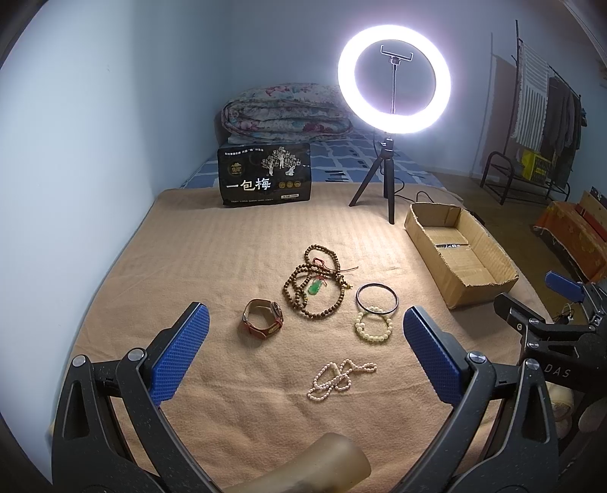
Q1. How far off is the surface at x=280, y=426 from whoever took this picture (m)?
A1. 0.208 meters.

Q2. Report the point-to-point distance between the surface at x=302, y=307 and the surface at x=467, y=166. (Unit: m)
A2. 2.292 meters.

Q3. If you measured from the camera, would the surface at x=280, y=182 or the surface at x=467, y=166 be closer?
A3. The surface at x=280, y=182.

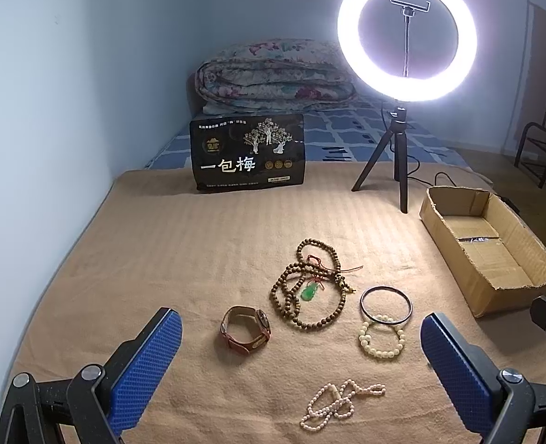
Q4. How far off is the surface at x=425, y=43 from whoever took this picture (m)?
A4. 0.388 meters.

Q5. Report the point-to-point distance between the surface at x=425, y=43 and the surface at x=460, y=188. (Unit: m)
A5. 0.284 meters.

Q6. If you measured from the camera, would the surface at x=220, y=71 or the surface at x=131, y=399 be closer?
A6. The surface at x=131, y=399.

